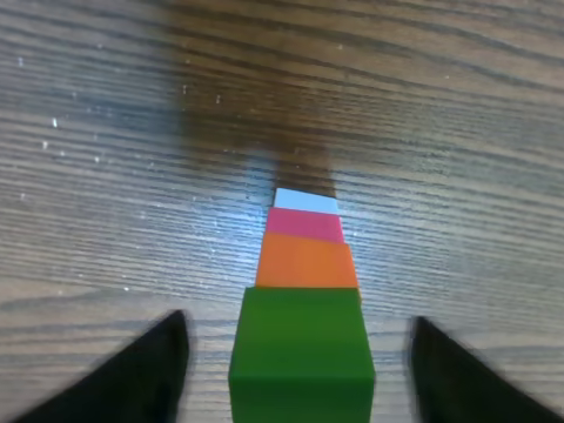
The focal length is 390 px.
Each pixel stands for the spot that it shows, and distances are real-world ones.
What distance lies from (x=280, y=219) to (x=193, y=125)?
5.3 cm

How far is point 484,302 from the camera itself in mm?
184

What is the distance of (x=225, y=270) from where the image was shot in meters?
0.18

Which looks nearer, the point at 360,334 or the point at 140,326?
the point at 360,334

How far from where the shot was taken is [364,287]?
0.18 m

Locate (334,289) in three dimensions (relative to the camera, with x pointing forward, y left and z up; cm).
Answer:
(9.3, -1.3, -1.9)

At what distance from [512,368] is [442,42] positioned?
174 millimetres

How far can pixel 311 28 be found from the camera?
0.446 ft

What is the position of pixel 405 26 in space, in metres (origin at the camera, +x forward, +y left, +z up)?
(0.134, -0.044, 0.066)

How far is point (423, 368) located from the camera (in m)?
0.08

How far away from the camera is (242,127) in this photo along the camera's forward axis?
152mm

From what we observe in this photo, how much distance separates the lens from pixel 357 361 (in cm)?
7.3

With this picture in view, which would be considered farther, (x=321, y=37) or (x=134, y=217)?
(x=134, y=217)

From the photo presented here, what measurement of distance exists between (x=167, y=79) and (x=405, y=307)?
0.15m

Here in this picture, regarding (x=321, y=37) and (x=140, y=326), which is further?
(x=140, y=326)

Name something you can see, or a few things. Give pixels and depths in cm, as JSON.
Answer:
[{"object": "pink cube", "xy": [307, 223], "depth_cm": 13.3}, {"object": "green cube", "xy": [301, 346], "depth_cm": 7.7}, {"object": "orange cube", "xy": [307, 261], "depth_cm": 10.8}]

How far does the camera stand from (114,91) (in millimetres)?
148
